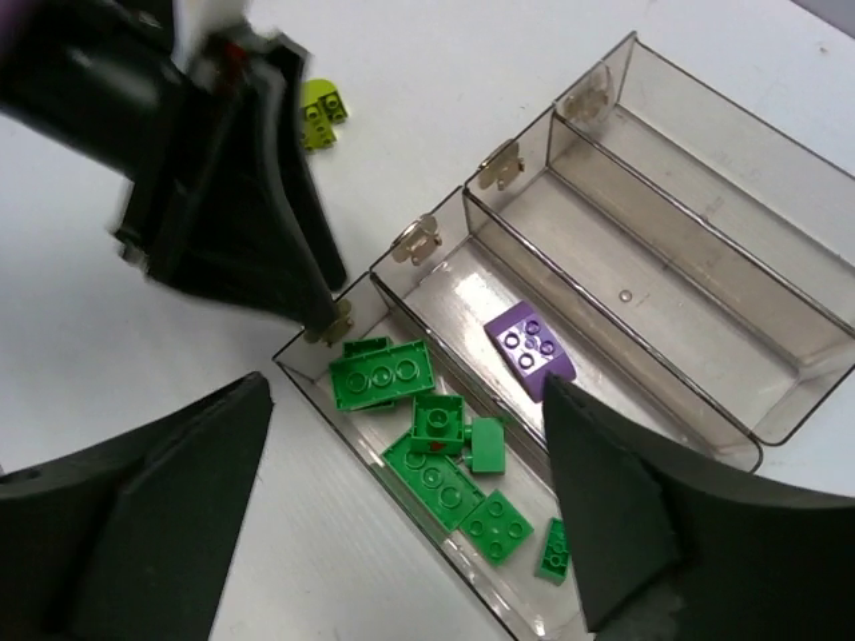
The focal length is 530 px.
- In the image, which direction should the purple lego located at (527,343) be nudged to increase its distance from the green brick located at (369,379), right or left?
- Right.
- If a robot mixed up left and right and fetched what it thought was the left one of the green brick located at (369,379) and the purple lego located at (527,343) in this image, which would it bring, the green brick located at (369,379) or the purple lego located at (527,343)?
- The purple lego.
- When handing tools across in bottom-to-top image order, which of the green brick located at (369,379) or the green lego located at (497,528) passes over first?
- The green lego.
